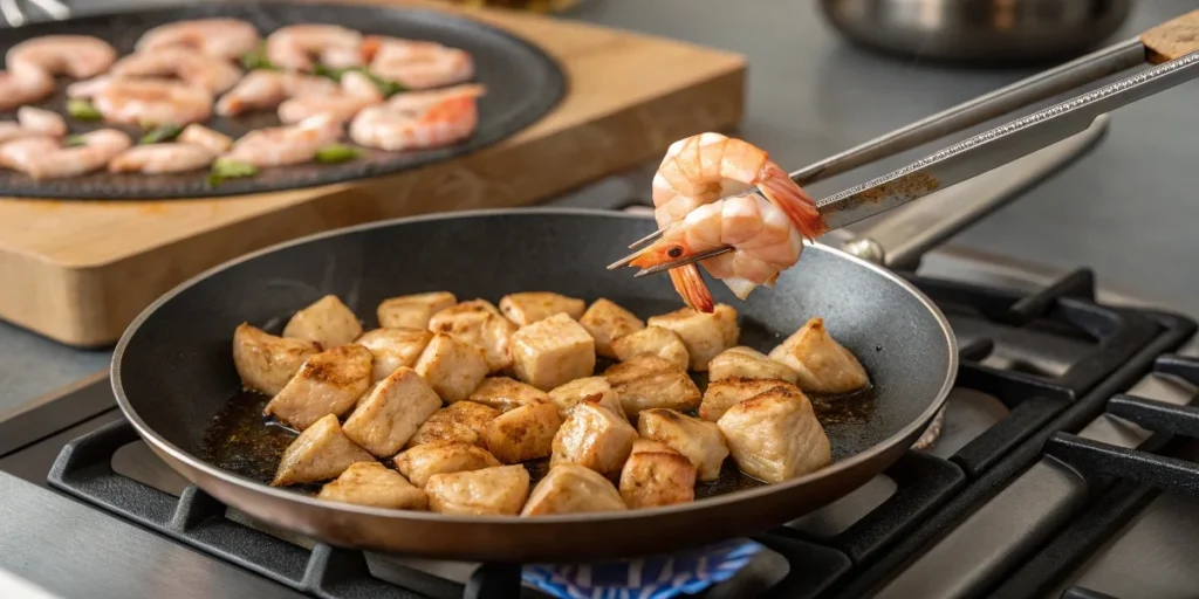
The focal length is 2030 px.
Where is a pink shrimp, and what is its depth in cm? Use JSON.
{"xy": [418, 119], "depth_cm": 93.8}
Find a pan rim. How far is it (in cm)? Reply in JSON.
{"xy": [516, 518], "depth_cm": 56.9}
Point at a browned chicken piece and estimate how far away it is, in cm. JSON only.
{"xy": [776, 436], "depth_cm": 65.3}
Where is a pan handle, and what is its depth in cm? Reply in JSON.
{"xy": [965, 204], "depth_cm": 79.7}
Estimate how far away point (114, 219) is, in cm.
84.5
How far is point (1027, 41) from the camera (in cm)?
112.9
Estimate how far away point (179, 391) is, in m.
0.715
